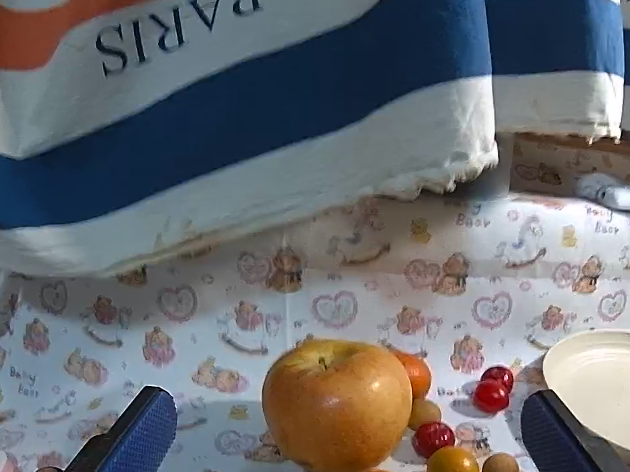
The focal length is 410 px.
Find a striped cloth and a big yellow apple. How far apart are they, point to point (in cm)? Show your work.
Striped cloth: pixel (149, 45), depth ≈ 22.3 cm
Big yellow apple: pixel (334, 399), depth ≈ 19.1 cm
Offset across the image ≈ 25.0 cm
Depth offset = 22.3 - 19.1 = 3.2 cm
Distance = √(offset across the image² + depth offset²) = √(25.0² + 3.2²) = 25.2 cm
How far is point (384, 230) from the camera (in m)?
0.301
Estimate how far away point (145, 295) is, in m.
0.312
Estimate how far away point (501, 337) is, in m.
0.331
